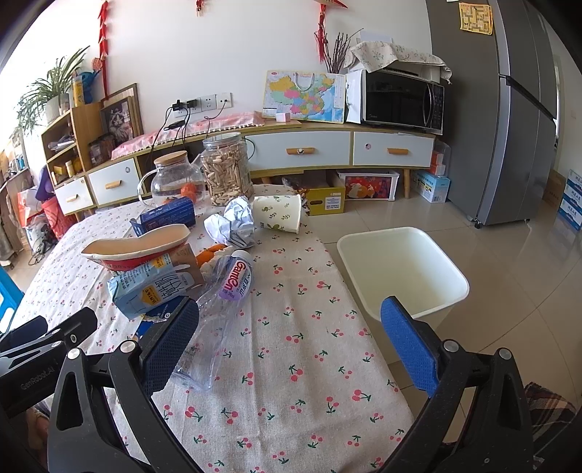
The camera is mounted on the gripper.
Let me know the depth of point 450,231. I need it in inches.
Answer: Approx. 35.3 inches.
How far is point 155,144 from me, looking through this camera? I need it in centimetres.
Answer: Approx. 87.4 centimetres.
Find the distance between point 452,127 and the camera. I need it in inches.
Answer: Approx. 36.2 inches.
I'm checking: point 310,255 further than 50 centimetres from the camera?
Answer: No.
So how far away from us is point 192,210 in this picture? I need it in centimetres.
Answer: Approx. 40.3 centimetres.
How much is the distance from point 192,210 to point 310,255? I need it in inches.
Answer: Approx. 9.5 inches.
